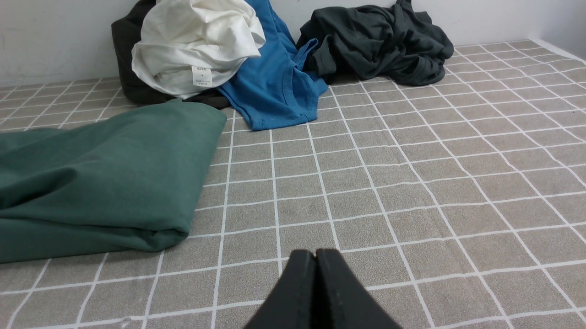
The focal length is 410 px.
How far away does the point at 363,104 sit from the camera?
1.842ft

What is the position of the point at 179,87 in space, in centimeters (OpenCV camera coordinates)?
(-16.5, -11.5, 56.3)

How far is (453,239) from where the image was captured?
0.335 m

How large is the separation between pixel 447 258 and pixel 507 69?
0.432m

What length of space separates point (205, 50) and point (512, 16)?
0.532 metres

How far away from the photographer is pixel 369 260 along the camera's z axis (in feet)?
1.053

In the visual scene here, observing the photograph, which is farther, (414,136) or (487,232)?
(414,136)

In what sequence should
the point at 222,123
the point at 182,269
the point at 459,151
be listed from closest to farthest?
the point at 182,269 < the point at 459,151 < the point at 222,123

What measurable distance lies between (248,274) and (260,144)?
0.205 meters

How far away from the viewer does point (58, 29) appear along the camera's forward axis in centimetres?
69.0

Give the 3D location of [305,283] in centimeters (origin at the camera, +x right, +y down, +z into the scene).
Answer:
(0.1, 2.5, 9.3)

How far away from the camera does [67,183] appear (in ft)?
1.106

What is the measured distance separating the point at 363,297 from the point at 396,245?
0.256 metres

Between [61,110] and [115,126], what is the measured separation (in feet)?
0.817

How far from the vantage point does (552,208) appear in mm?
357

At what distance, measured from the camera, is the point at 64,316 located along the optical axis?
0.296 metres

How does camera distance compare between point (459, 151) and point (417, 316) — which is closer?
point (417, 316)

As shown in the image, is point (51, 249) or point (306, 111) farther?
point (306, 111)

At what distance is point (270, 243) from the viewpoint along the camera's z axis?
345 millimetres

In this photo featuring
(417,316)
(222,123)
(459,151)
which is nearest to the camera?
(417,316)

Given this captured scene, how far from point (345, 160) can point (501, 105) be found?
0.235 m

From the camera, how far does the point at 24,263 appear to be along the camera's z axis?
1.131 ft

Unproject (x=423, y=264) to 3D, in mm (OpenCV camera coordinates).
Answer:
(92, 70, 314)
